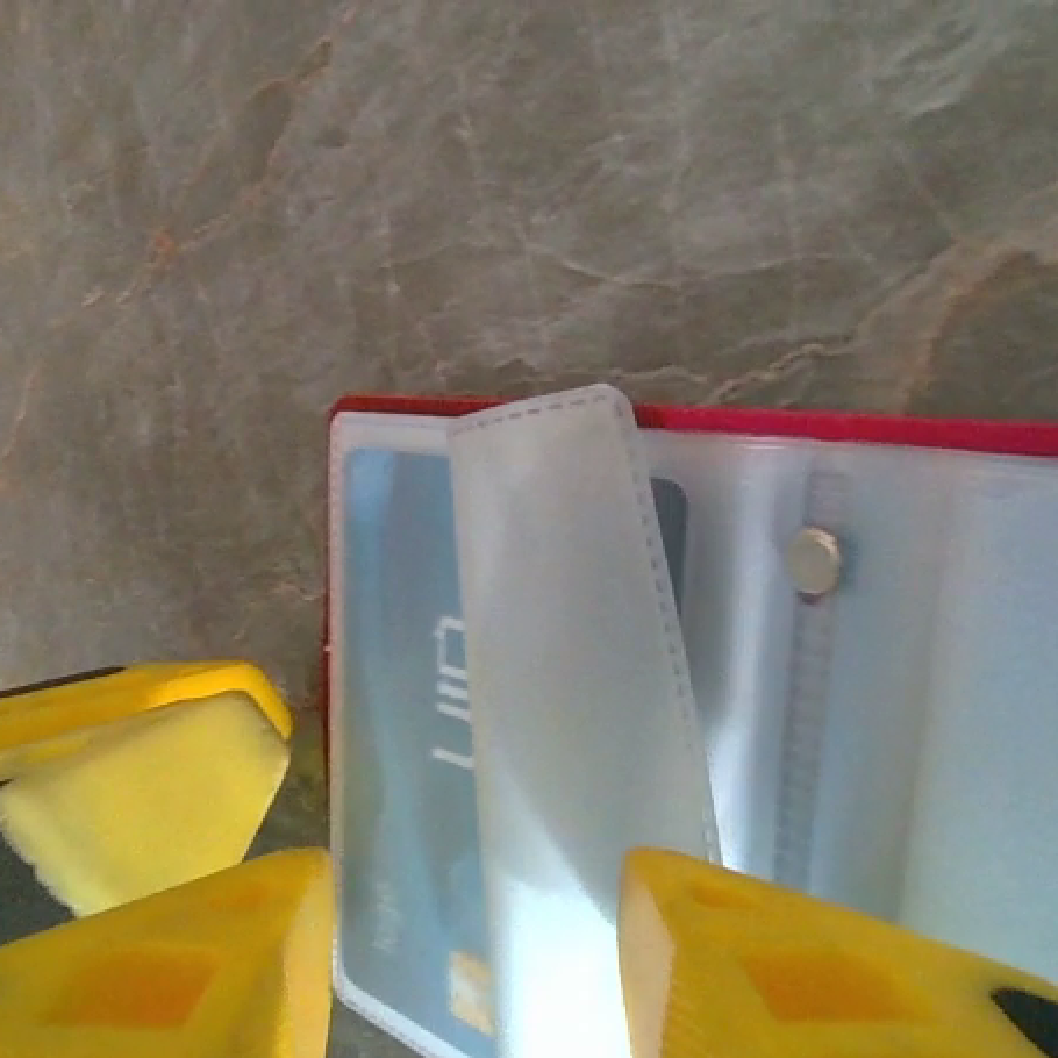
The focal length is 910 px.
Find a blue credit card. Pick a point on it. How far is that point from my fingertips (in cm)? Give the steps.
Where the fingertips would meet: pixel (480, 892), depth ≈ 9.3 cm
Blue credit card: pixel (412, 919), depth ≈ 13.2 cm
Ahead = object depth − fingertip depth = 13.2 − 9.3 = 3.9 cm
Right of the fingertips ≈ -1.0 cm
Down from the fingertips ≈ 1.9 cm
Total distance = √(ahead² + right² + down²) = √(3.9² + (-1.0)² + 1.9²) = 4.5 cm
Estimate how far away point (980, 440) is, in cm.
8.0
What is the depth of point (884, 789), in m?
0.09
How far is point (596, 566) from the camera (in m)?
0.10
